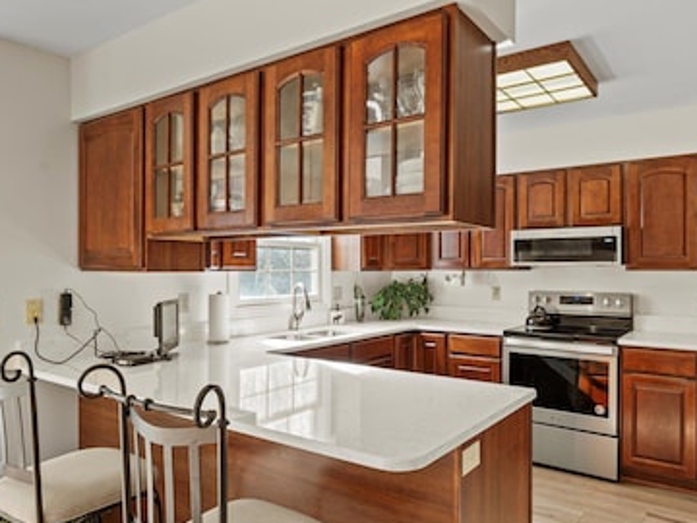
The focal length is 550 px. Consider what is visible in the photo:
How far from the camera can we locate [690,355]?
3.28 metres

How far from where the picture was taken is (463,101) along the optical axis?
1643mm

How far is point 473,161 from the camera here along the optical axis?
1.70 m

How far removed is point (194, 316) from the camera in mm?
3420

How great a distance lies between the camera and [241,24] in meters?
2.13

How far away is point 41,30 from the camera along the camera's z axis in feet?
8.47

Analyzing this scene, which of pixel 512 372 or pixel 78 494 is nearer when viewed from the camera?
pixel 78 494

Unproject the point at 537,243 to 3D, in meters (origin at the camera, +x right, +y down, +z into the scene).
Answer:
(1.43, -0.14, 4.10)

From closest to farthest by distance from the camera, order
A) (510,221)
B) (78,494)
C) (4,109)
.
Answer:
(78,494)
(4,109)
(510,221)

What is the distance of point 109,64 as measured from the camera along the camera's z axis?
2728 mm

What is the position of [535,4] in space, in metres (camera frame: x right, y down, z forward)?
(0.76, -1.03, 2.20)

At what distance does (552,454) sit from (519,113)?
2376mm

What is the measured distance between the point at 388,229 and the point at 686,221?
2605 millimetres

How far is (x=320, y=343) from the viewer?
3633 mm

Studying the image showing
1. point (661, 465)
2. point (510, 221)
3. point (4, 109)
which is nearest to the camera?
point (4, 109)

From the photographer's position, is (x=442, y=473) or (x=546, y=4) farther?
(x=546, y=4)

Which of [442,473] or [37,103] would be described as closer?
[442,473]

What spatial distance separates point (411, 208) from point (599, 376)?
2552 millimetres

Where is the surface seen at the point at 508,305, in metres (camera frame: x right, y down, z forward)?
(1.40, 0.38, 4.73)

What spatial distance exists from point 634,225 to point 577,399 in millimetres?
1255

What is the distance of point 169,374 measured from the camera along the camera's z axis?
240 centimetres

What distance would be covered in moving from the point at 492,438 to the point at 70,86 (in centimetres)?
266

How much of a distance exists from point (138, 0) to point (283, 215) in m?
1.10
